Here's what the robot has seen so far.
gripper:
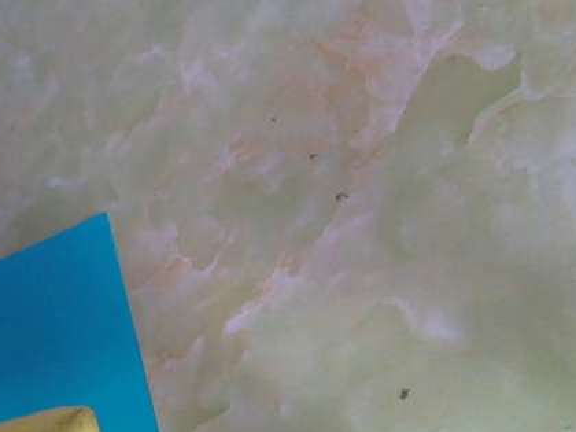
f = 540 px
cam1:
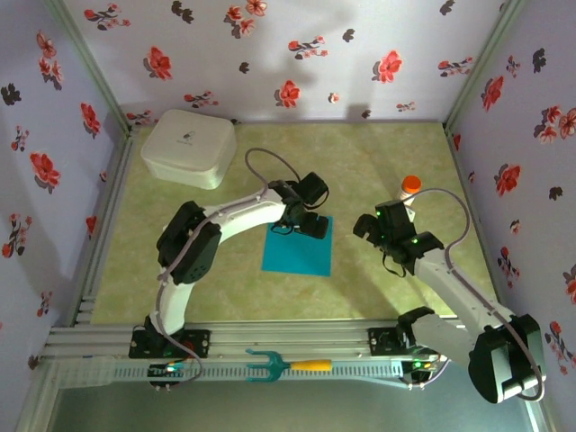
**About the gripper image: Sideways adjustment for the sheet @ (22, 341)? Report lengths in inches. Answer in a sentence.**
With respect to the gripper tips, the lateral displacement of the sheet @ (22, 341) is 5.8 inches left.

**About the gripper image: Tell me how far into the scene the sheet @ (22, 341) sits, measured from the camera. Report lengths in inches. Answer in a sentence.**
The sheet @ (22, 341) appears at a camera distance of 9.2 inches.

